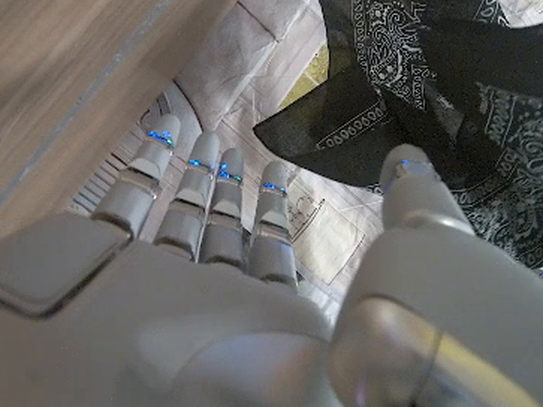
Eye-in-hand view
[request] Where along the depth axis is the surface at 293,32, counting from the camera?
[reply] 57 cm.
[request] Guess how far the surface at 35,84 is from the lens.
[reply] 18 cm.
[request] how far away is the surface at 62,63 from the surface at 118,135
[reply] 30 cm.
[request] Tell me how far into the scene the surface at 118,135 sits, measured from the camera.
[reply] 47 cm.
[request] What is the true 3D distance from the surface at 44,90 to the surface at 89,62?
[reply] 4 cm.
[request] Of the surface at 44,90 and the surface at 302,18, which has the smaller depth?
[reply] The surface at 44,90.
